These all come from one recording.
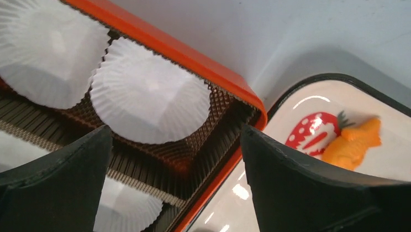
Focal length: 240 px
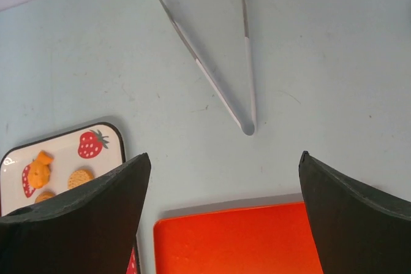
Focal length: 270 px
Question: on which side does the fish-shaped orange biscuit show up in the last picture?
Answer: left

